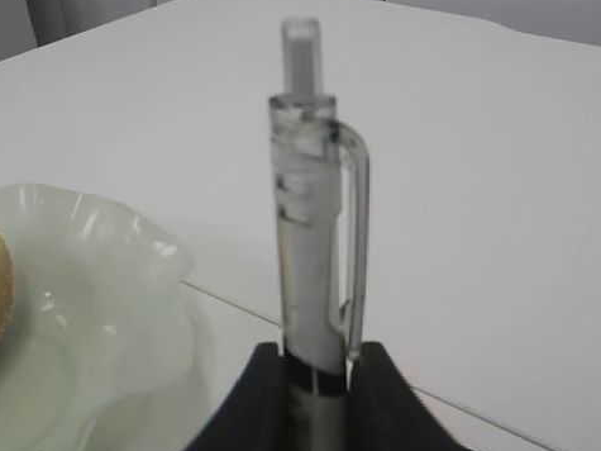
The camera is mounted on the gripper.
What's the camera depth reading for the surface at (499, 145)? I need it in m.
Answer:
0.530
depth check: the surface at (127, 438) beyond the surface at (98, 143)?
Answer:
No.
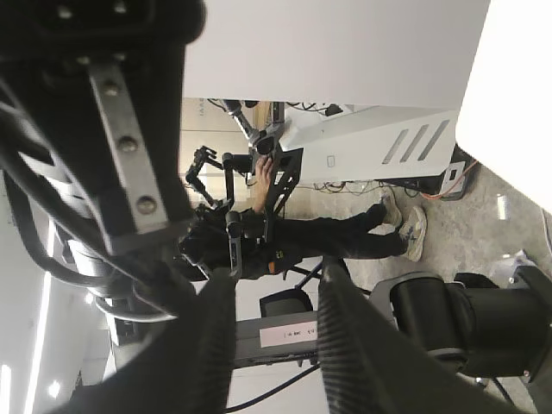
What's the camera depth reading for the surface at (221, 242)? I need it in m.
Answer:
1.695
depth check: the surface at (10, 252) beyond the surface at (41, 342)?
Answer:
No.
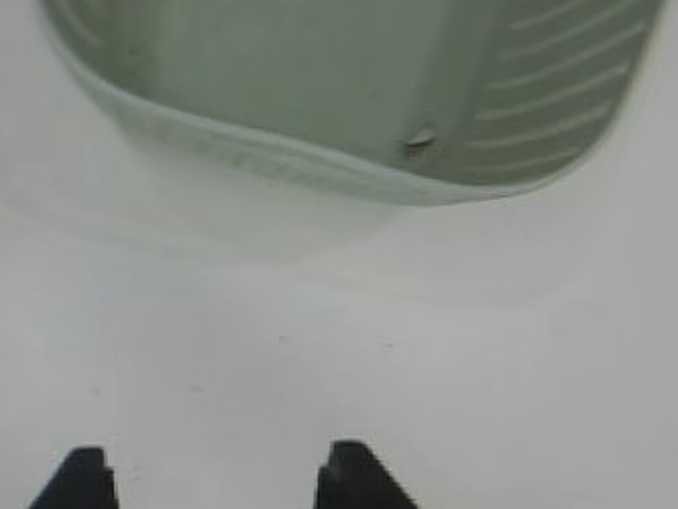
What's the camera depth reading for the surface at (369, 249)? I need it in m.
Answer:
0.327
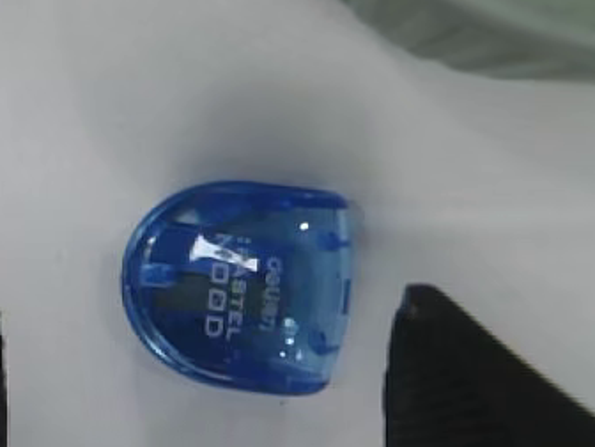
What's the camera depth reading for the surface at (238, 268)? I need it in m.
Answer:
0.153
